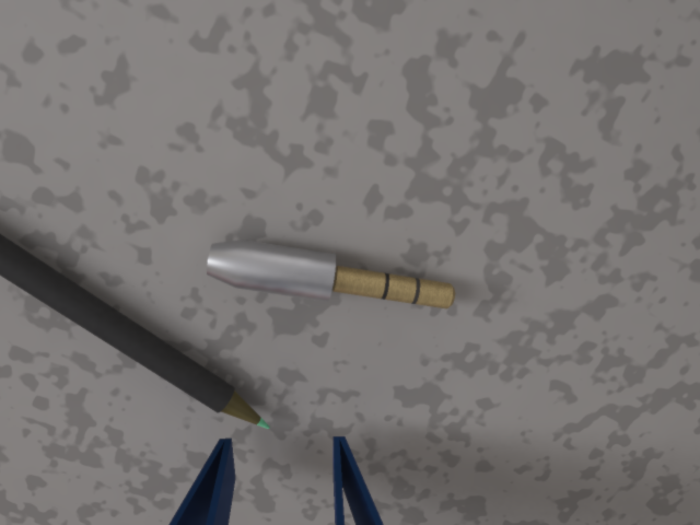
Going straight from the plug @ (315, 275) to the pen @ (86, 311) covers 56 millimeters.
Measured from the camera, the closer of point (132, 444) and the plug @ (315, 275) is the plug @ (315, 275).
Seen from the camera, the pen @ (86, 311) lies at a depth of 130 millimeters.
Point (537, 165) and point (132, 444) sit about 132 millimeters from each other.
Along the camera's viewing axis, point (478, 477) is 169 millimeters out.
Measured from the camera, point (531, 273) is 142 millimeters away.
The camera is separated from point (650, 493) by 176 millimeters.
